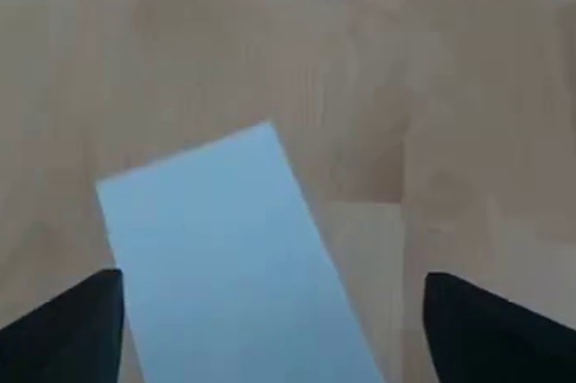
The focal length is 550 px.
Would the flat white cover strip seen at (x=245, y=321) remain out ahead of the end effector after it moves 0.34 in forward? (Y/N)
Y
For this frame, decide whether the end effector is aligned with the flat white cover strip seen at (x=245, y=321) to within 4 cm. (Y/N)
Y
